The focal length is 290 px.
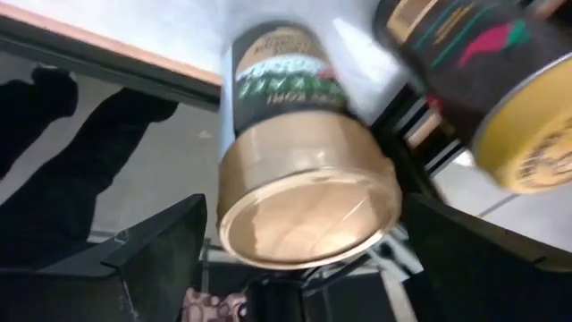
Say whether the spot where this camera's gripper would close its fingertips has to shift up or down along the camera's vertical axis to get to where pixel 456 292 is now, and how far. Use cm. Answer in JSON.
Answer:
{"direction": "down", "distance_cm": 1.8}

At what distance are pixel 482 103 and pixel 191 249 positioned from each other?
4.06 inches

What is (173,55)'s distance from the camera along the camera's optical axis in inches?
6.57

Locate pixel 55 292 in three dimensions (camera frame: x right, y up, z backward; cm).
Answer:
(-3.4, -2.0, -4.3)

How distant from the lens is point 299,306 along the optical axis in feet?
1.203

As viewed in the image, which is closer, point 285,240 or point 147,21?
point 285,240

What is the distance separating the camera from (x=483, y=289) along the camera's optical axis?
2.80 inches

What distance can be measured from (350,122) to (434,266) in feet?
0.176

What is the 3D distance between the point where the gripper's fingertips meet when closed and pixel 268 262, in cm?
3.1

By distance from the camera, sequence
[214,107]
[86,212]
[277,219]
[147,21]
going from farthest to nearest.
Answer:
[86,212] > [214,107] > [147,21] > [277,219]

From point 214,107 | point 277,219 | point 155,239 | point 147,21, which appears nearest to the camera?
point 155,239

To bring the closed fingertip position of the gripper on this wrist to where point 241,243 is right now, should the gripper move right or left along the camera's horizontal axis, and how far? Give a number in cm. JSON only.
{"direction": "left", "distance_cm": 2.6}

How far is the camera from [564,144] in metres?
0.081

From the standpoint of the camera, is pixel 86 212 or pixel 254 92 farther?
pixel 86 212

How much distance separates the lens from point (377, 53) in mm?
180

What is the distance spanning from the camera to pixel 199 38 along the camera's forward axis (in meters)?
0.160

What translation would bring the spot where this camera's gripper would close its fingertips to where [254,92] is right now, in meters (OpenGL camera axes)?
(-0.022, 0.044, -0.001)

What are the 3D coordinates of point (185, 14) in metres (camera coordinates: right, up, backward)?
(-0.051, 0.076, -0.150)

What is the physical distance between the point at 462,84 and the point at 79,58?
0.618ft

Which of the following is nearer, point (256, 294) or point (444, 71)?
point (444, 71)

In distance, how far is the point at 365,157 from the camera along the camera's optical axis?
0.094m

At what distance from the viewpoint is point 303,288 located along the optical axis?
1.265 feet

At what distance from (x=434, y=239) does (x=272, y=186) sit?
52mm

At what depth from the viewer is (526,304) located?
0.198 ft

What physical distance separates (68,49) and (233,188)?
0.137 metres

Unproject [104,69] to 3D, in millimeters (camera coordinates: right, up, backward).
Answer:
(-104, 53, -166)

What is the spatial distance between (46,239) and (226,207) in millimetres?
572
